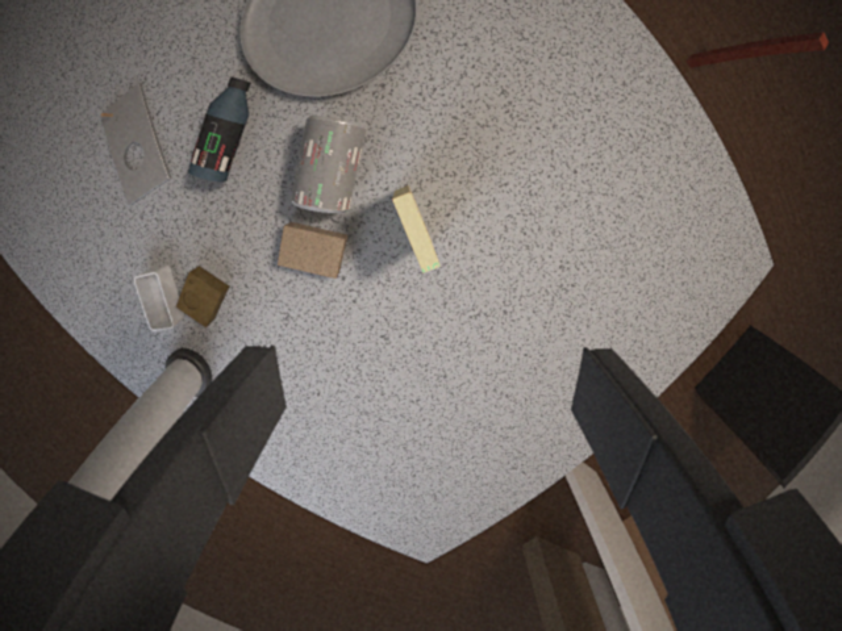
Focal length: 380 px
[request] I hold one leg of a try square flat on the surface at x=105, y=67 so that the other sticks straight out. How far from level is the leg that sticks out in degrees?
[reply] 90 deg
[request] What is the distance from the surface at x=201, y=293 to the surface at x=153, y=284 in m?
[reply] 0.118 m
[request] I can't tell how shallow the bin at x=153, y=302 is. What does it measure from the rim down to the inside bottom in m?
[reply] 0.033 m
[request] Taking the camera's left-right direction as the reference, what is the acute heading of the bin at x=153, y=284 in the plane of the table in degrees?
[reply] 84 deg
